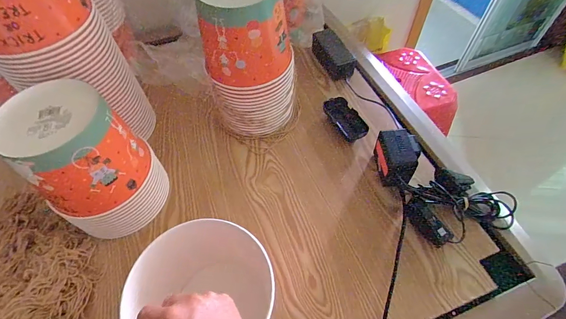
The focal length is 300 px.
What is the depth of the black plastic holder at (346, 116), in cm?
62.2
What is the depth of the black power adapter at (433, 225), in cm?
48.7
